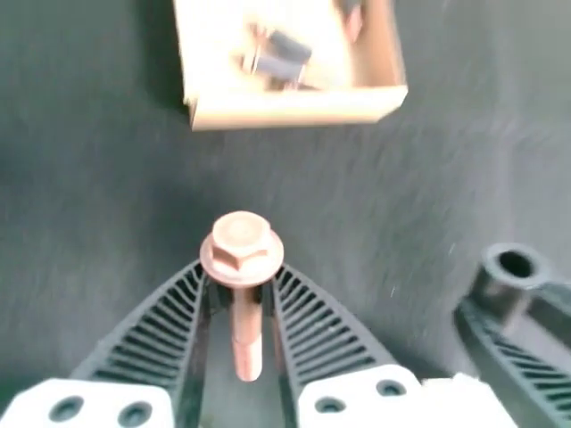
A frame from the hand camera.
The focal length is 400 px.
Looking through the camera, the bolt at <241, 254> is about 9.6 cm away.
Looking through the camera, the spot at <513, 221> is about 33.6 cm away.
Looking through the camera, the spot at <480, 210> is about 33.1 cm away.
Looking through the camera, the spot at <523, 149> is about 36.0 cm away.
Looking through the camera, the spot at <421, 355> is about 29.1 cm away.
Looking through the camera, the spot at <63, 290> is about 24.8 cm away.
